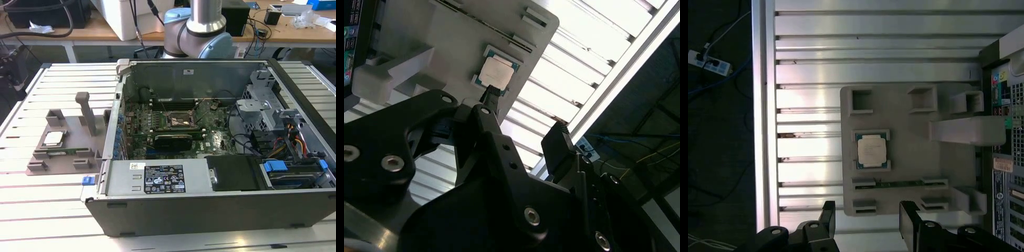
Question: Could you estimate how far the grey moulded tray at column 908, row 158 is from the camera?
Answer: Approximately 33.3cm

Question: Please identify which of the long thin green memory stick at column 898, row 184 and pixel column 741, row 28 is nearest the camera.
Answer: The long thin green memory stick at column 898, row 184

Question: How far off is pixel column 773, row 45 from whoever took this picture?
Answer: Approximately 33.3cm

